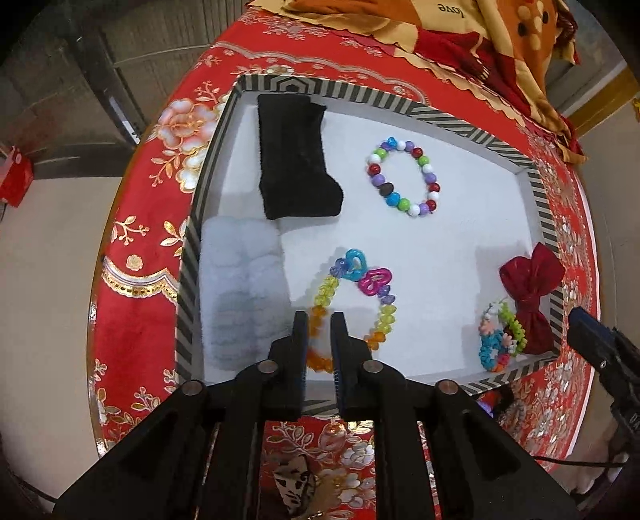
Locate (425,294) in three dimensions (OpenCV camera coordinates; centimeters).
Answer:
(8.0, 2.4, 16.9)

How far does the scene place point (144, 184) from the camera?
0.14 m

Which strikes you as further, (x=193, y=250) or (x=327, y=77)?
(x=327, y=77)

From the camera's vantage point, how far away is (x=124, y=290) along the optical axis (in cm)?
13.0

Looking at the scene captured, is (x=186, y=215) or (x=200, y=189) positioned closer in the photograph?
(x=200, y=189)

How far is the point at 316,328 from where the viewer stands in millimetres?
152

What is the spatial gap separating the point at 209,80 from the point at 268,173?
15.4cm

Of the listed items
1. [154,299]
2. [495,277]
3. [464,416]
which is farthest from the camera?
[495,277]

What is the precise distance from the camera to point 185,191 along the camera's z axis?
6.24 inches

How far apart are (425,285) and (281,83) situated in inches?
7.61

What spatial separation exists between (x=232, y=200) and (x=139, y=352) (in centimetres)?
12.7

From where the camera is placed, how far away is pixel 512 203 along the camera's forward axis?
0.688 feet

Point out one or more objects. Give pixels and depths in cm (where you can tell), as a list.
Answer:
- rainbow bracelet [352,308]
- tray [460,193]: 19.5 cm

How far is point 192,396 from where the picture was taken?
61mm

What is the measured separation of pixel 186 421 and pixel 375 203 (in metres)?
0.17

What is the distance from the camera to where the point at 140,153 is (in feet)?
0.47

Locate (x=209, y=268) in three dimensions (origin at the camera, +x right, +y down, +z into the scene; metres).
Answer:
(-0.052, 0.003, 0.112)

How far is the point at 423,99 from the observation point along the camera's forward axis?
0.22 m
